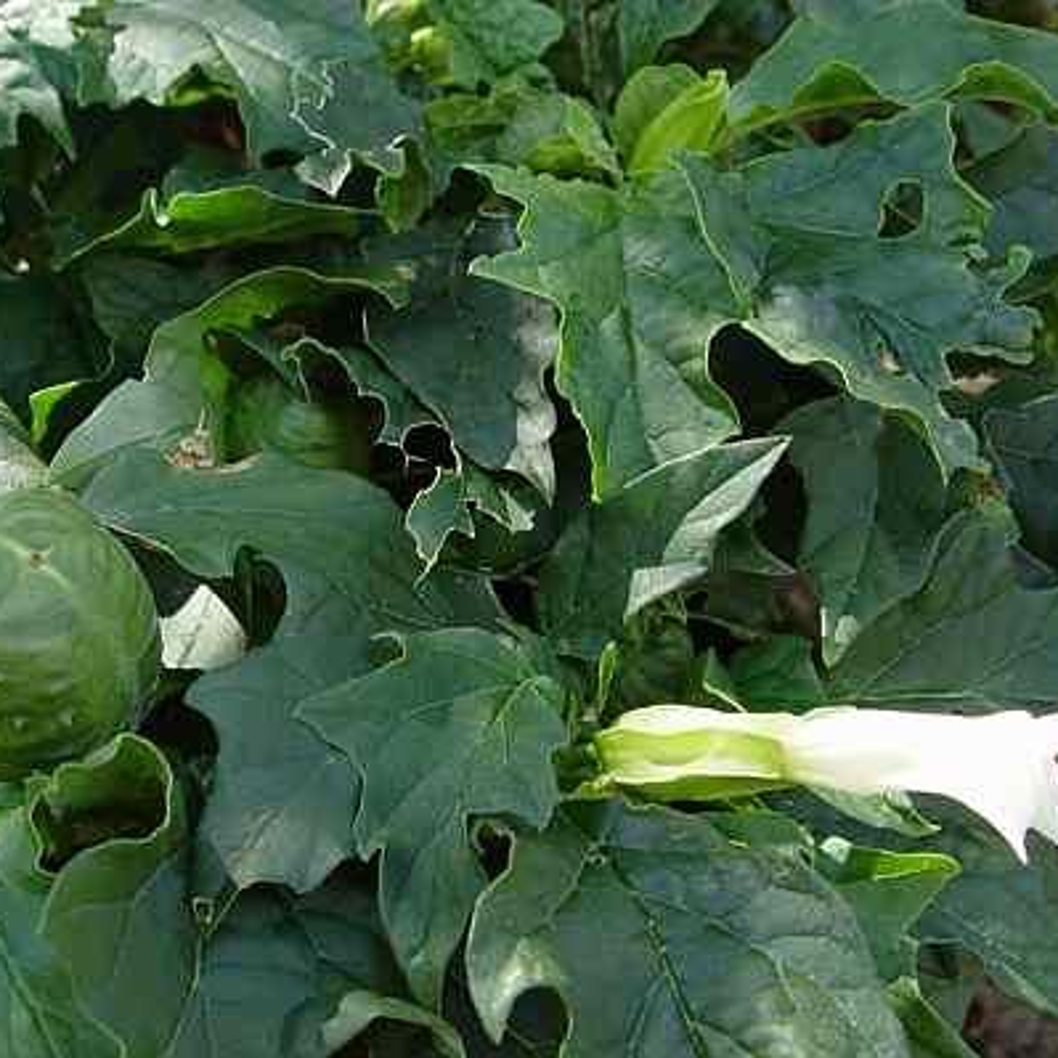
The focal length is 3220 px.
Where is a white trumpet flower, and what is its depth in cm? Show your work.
Position in the image: (855, 759)
Endpoints: (595, 743), (1056, 770)
Size in pixels = sqrt((1056 - 595)^2 + (770 - 743)^2) = 462 px
Physical size ≈ 7.0 cm
Distance = focal length * physical size / size in pixels = 3220 * 7.0 / 462 = 48.8 cm
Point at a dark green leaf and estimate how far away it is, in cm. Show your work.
Position in the image: (308, 648)
Endpoints: (266, 457), (308, 886)
Size in pixels = sqrt((308 - 266)^2 + (886 - 457)^2) = 431 px
Physical size ≈ 7.2 cm
Distance = focal length * physical size / size in pixels = 3220 * 7.2 / 431 = 53.8 cm
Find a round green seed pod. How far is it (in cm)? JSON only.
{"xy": [19, 637], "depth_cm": 50.0}
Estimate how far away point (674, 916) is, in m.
0.516
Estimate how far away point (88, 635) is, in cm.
50.5
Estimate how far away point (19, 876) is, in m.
0.500
